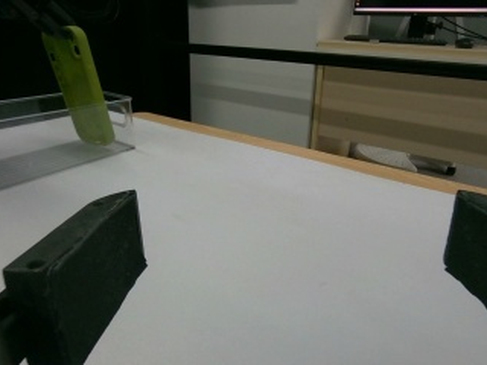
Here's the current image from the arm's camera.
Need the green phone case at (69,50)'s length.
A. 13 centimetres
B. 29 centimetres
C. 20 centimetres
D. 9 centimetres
A.
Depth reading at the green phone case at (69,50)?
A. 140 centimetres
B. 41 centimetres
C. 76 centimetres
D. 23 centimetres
B.
